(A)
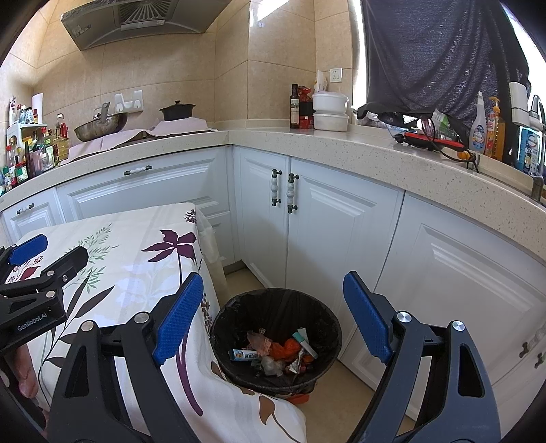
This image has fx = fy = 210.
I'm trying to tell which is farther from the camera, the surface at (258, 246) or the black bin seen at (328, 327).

The surface at (258, 246).

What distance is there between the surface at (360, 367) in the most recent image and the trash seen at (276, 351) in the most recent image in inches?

12.7 in.

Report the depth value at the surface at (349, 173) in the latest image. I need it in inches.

16.5 in.

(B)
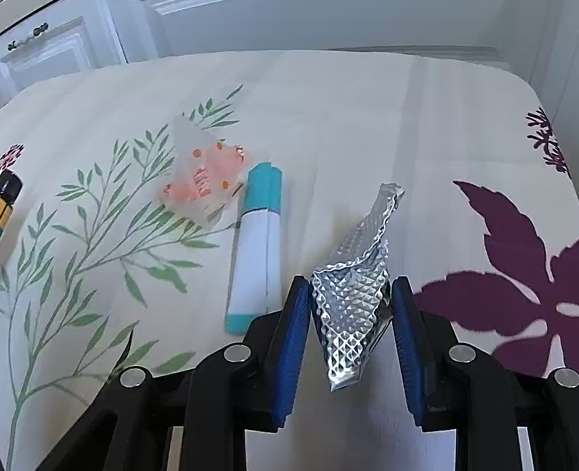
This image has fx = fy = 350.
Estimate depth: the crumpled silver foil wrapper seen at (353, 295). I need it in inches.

4.6 in.

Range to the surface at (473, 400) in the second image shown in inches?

2.3 in.

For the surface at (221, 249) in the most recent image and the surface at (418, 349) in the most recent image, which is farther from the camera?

The surface at (221, 249) in the most recent image.

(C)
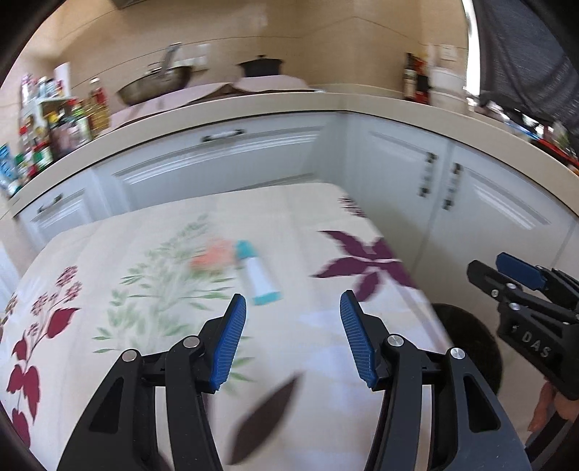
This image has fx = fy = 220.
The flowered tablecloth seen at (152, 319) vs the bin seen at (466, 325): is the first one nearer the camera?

Yep.

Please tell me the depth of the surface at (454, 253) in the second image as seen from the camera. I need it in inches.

5.7 in.

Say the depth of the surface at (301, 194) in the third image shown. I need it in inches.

14.9 in.

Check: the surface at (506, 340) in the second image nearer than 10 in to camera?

Yep.

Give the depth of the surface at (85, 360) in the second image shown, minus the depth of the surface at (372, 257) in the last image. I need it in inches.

-4.0 in.

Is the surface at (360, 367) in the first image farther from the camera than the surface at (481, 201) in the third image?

Yep.

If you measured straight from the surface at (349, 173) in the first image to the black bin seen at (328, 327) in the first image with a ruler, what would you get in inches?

13.5 in.

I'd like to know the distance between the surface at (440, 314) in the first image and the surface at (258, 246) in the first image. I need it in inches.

29.2 in.

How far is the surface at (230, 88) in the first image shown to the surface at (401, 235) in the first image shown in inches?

43.7 in.

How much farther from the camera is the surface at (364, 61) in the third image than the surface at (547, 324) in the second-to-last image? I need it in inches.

19.4 in.

